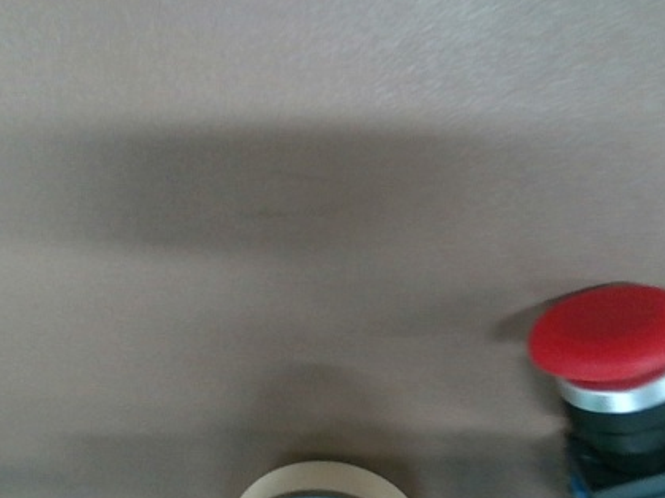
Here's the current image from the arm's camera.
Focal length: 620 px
Depth of the surface at (280, 367) from the viewer (centimeters)? Leave out the unit.
17.2
how far is the surface at (359, 245) from the surface at (280, 367) in real life
I need it in centimeters. Leave out the unit.
4.2
For this image, determine the depth of the surface at (100, 126). I need it in centimeters. Leave out the unit.
16.1
Say the depth of the surface at (359, 245). I need it in centimeters. Leave out the unit.
16.1
Can you estimate how far the surface at (45, 276) is from the surface at (100, 126) (centimeters)? Leave out the unit.
4.6
Please report the distance between the lens and the surface at (337, 394). I need it in centimeters. Leave out the unit.
17.2
distance the surface at (459, 316) and the surface at (337, 394)
I need it in centimeters. Leave out the unit.
4.1
The surface at (45, 276) closer than 8 centimetres to the lens? (Y/N)
N
